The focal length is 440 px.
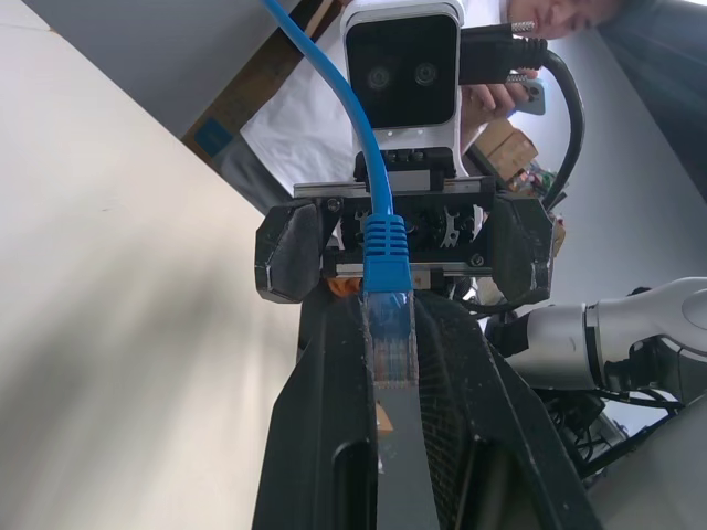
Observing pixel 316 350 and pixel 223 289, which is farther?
pixel 223 289

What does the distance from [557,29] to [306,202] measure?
0.899m

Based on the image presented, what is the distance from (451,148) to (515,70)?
0.039 m

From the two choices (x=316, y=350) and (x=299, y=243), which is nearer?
(x=316, y=350)

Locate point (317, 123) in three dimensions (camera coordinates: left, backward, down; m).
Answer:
(0.072, -0.880, -0.291)

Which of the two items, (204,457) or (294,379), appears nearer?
(294,379)

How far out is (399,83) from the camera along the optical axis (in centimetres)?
16.6

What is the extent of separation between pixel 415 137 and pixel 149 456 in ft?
0.705

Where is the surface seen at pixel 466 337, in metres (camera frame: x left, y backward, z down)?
(-0.020, -0.076, 0.012)

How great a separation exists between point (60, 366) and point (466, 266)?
215 mm

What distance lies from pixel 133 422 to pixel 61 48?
0.470m

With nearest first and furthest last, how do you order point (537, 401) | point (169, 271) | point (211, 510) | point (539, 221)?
point (537, 401)
point (539, 221)
point (211, 510)
point (169, 271)

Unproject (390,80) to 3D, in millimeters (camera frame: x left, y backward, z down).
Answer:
(-14, -166, -72)

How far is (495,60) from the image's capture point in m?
0.169

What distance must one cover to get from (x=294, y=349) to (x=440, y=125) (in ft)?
1.024

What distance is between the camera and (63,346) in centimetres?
23.8

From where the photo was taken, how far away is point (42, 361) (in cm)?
22.3

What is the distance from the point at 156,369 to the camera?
27.9 centimetres

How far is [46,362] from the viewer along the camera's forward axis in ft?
0.736

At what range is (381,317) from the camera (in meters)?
0.089

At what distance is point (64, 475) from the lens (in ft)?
0.643

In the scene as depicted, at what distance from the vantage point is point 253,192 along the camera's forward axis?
35.67 inches

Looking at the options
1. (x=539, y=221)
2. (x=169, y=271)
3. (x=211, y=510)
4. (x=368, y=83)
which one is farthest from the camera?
(x=169, y=271)
